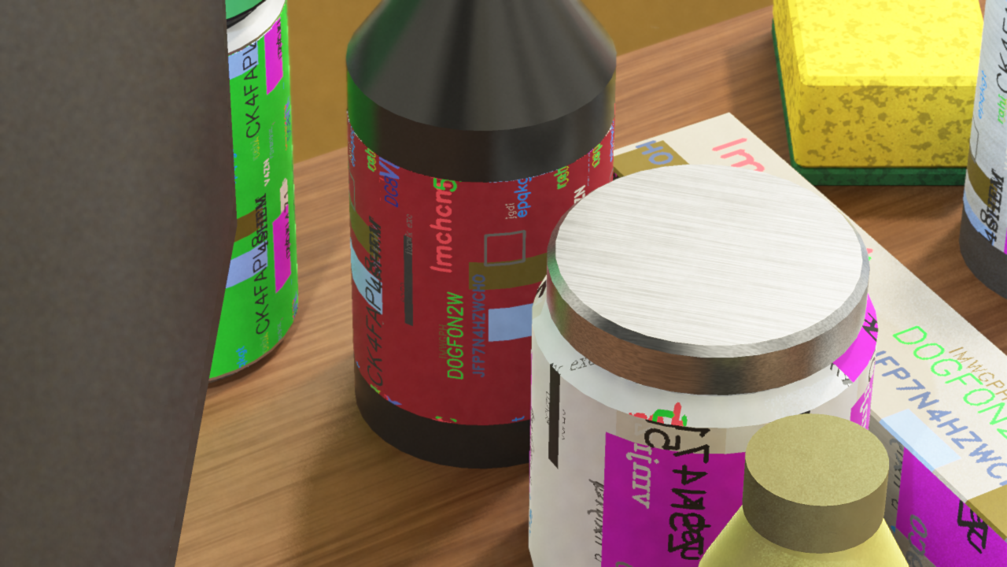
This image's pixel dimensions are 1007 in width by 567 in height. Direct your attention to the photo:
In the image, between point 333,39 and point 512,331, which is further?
point 333,39

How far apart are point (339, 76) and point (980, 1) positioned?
1704 millimetres

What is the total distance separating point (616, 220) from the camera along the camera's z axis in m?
0.765

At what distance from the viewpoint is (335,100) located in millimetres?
2678

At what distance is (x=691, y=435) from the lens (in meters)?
0.735

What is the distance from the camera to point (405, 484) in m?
0.835

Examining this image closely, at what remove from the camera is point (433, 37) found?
0.778 m

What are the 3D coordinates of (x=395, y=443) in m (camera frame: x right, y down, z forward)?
(-0.029, 0.043, 0.846)

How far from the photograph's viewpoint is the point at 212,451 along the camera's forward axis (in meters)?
0.845

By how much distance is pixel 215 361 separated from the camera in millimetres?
860

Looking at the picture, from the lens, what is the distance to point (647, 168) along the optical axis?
887mm

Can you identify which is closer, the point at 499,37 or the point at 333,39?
the point at 499,37

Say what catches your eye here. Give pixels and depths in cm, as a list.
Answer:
- jar (684,355): 72.6 cm

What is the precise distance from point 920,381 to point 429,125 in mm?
144

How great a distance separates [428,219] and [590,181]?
0.043 metres

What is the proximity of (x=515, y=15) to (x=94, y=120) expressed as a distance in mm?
276

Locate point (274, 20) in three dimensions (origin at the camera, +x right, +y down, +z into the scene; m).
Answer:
(-0.059, -0.068, 0.820)

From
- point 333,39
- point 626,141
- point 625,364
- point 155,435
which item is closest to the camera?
point 155,435
